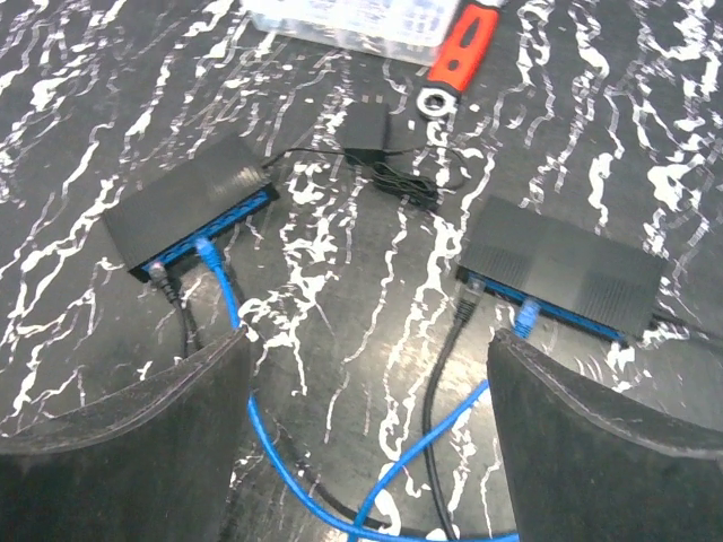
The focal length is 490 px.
Moving straight along its axis, the tool tip reaches the level of the plug at (366, 115) after 12 inches.
